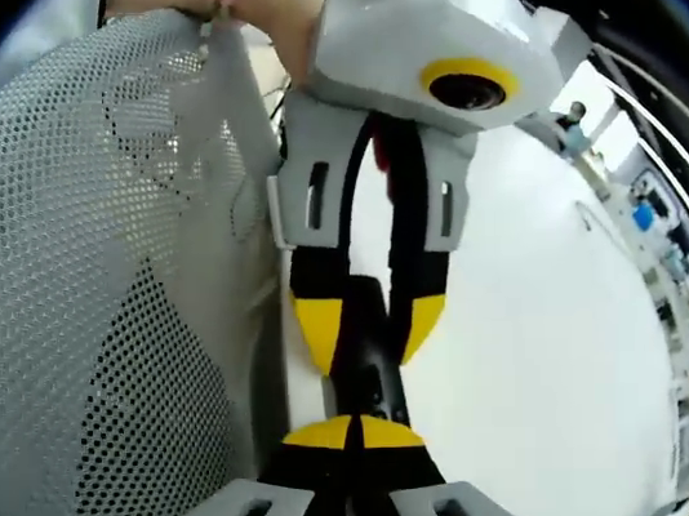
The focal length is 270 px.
> Distance from camera: which is greater, the surface at <542, 238> or the surface at <292, 226>?
Comparing the surface at <542, 238> with the surface at <292, 226>, the object at greater depth is the surface at <542, 238>.
> How far apart, point to point, are the surface at <487, 425> and the surface at <536, 201>? Report lengths in cm.
Between the surface at <487, 425> and the surface at <536, 201>, the distance is 37.5 centimeters.
> What's the depth to the surface at <315, 352>? Report lengths in cm.
The surface at <315, 352> is at a depth of 11.9 centimeters.
> Estimate the camera's range to the surface at <487, 425>. Report lengths in cm.
Relative to the camera, the surface at <487, 425> sits at a depth of 13.9 centimeters.
> Using depth, how far is the surface at <570, 385> from the surface at <293, 172>? Report lengths in cm.
The Euclidean distance from the surface at <570, 385> to the surface at <293, 172> measures 29.4 centimeters.
> What's the distance to the surface at <293, 172> from the camera position? Report lengths in cm.
The distance from the camera to the surface at <293, 172> is 9.8 centimeters.
> Please compute the straight-line distance between the surface at <315, 352> and the surface at <292, 226>. Report lengths in cm.
A string stretched from the surface at <315, 352> to the surface at <292, 226> would measure 5.8 centimeters.
> Is the surface at <536, 201> further back in the scene than the surface at <570, 385>? Reply YES or NO.
YES
